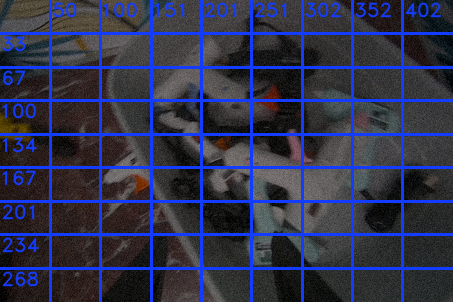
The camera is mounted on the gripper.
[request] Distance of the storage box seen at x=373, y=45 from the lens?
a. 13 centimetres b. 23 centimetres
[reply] b.
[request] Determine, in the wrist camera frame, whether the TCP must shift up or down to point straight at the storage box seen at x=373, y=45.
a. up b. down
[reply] a.
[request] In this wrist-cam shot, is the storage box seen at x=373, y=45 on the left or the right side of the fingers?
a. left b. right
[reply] b.
